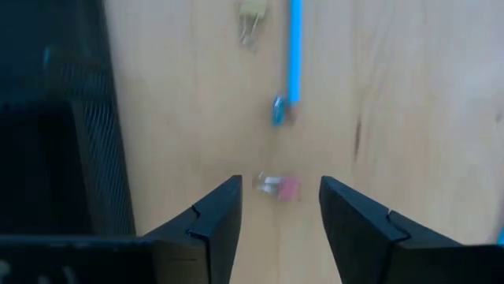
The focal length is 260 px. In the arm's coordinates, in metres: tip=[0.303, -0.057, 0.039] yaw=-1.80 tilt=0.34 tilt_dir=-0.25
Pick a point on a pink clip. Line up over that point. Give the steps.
Pink clip: pixel (283, 188)
Spot straight below the gripper: (270, 174)
Gap right in the image ≈ 0.008 m
Gap up in the image ≈ -0.008 m
Image right, in the arm's axes = (cos(yaw), sin(yaw)) = (cos(-1.80), sin(-1.80)) = (-0.227, -0.974)
Image up, in the arm's axes = (-sin(yaw), cos(yaw)) = (0.974, -0.227)
Move = gap right * image right + gap up * image up = 0.008 * (-0.227, -0.974) + (-0.008) * (0.974, -0.227) = (-0.010, -0.006) m
New position = tip + move = (0.303, -0.057) + (-0.010, -0.006) = (0.293, -0.063) m
Length of the move = sqrt((-0.010)^2 + (-0.006)^2) = 0.012 m
Lined up before moving (within 0.02 m)? 0.012 < 0.02, so yes
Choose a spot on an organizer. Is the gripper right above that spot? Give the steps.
Organizer: pixel (72, 142)
Spot straight below the gripper: (270, 174)
Gap right in the image ≈ -0.099 m
Gap up in the image ≈ 0.021 m
Image right, in the arm's axes = (cos(yaw), sin(yaw)) = (cos(-1.80), sin(-1.80)) = (-0.227, -0.974)
Image up, in the arm's axes = (-sin(yaw), cos(yaw)) = (0.974, -0.227)
Move = gap right * image right + gap up * image up = -0.099 * (-0.227, -0.974) + 0.021 * (0.974, -0.227) = (0.043, 0.092) m
New position = tip + move = (0.303, -0.057) + (0.043, 0.092) = (0.346, 0.035) m
Length of the move = sqrt(0.043^2 + 0.092^2) = 0.102 m
Lined up (within 0.02 m)? 0.102 >= 0.02, so no
